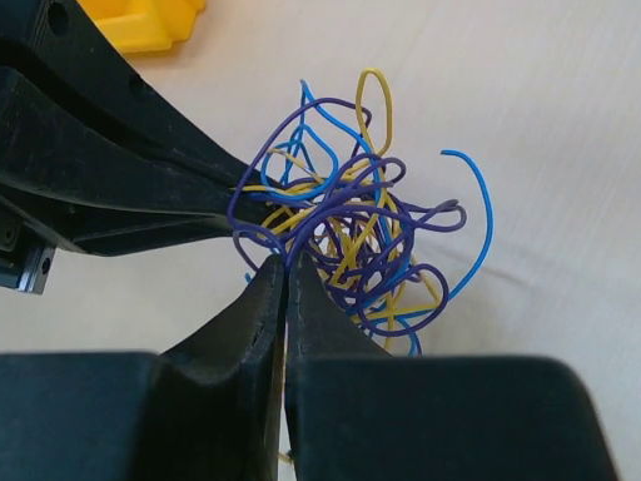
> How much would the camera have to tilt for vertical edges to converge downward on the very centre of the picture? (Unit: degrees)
31
